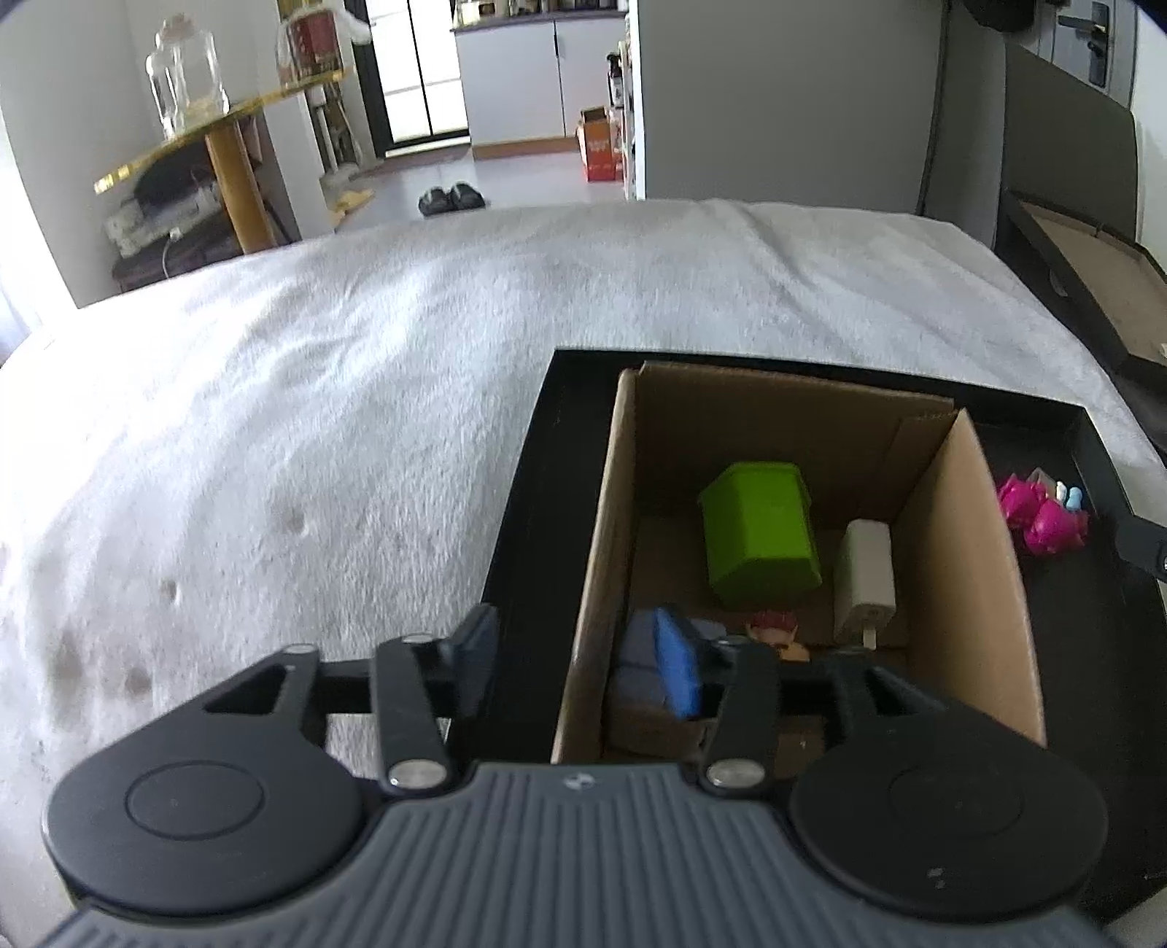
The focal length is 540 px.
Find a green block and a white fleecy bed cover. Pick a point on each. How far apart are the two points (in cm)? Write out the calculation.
Green block: pixel (759, 541), depth ≈ 20.1 cm
White fleecy bed cover: pixel (245, 459), depth ≈ 33.5 cm
Gap in the image plane ≈ 30.9 cm
Depth gap = 33.5 − 20.1 = 13.4 cm
Total distance = √(gap in the image plane² + depth gap²) = √(30.9² + 13.4²) = 33.7 cm
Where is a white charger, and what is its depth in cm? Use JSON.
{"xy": [865, 580], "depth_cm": 19.5}
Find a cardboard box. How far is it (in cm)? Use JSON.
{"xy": [901, 459], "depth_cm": 21.0}
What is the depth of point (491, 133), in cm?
218.9
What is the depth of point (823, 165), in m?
1.242
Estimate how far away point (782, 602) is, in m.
0.218
